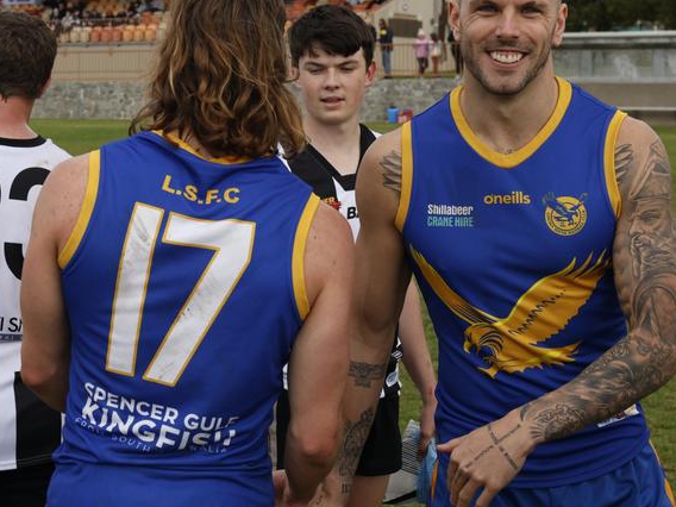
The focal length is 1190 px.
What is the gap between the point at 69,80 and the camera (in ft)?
150

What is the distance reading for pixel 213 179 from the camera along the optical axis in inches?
106

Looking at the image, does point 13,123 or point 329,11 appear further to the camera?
point 329,11

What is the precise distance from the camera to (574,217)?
3.10 metres

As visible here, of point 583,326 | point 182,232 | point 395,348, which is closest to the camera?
point 182,232

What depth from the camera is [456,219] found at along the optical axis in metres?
3.18

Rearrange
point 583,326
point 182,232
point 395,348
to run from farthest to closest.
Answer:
point 395,348 → point 583,326 → point 182,232

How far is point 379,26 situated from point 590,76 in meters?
10.7

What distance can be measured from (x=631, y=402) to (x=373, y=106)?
36.1 metres

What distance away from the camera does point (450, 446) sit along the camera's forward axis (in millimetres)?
2871

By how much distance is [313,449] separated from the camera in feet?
9.44

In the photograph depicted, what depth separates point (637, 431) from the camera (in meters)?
3.26

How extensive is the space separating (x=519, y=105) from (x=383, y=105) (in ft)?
118

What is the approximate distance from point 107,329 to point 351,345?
984 millimetres

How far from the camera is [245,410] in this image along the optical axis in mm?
2708

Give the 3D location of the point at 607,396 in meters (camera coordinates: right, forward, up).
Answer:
(0.63, 2.93, -0.34)

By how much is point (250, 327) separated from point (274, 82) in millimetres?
584

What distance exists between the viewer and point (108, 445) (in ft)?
8.69

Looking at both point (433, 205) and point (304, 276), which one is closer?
point (304, 276)

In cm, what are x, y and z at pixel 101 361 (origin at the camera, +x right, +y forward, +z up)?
(-54, 267, -25)

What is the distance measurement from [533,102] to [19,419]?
1.78m

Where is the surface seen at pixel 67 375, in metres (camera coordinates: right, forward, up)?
(-0.67, 2.89, -0.30)

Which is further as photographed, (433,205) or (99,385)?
(433,205)
